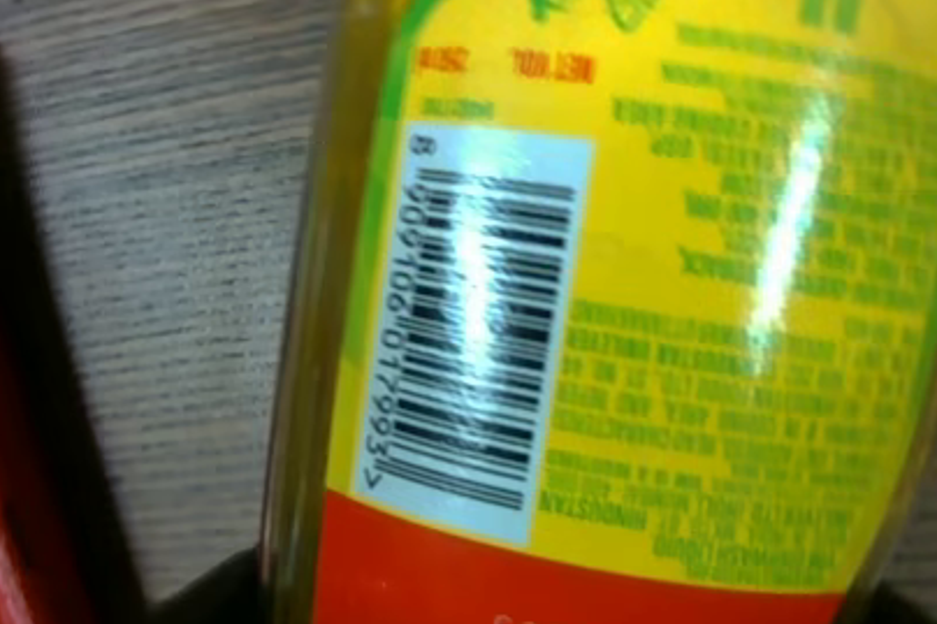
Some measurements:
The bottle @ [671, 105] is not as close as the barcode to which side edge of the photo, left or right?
left
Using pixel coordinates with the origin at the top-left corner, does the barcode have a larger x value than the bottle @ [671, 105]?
no
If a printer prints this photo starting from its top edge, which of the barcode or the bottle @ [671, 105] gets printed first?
the bottle
